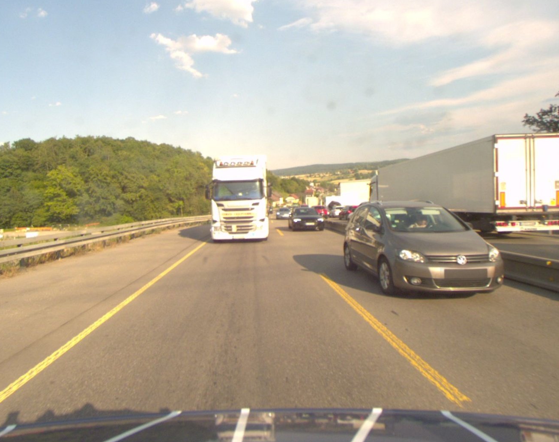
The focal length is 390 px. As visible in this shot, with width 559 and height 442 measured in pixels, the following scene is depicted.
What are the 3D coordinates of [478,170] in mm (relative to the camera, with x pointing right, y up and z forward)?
(7674, 1998, 16103)

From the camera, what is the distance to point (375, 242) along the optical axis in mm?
7503

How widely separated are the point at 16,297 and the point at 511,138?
1627 cm

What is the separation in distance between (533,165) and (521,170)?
38 centimetres

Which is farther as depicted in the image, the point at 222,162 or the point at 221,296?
the point at 222,162

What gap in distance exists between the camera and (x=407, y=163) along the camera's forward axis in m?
23.3

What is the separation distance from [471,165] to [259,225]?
9070 millimetres

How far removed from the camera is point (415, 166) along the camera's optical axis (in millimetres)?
22135

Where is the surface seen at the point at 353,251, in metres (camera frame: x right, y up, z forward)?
(1.52, -0.64, 8.54)

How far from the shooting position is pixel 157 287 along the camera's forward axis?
26.9 ft

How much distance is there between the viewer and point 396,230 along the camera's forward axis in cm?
892

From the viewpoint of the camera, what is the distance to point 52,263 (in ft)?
38.9

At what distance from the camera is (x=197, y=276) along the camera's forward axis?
31.4ft

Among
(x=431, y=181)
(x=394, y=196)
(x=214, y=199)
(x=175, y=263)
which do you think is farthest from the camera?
(x=394, y=196)

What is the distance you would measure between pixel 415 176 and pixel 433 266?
16.2 metres

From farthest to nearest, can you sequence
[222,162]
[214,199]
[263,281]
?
1. [222,162]
2. [214,199]
3. [263,281]

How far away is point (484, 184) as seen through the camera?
1579 cm

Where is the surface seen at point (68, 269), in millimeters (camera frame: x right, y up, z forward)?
(-6172, -1417, 10804)

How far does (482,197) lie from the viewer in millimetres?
15988

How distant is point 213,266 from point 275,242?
21.7 feet

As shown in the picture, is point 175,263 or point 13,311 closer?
point 13,311

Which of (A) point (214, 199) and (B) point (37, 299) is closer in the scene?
(B) point (37, 299)

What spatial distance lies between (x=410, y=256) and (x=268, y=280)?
3.16m
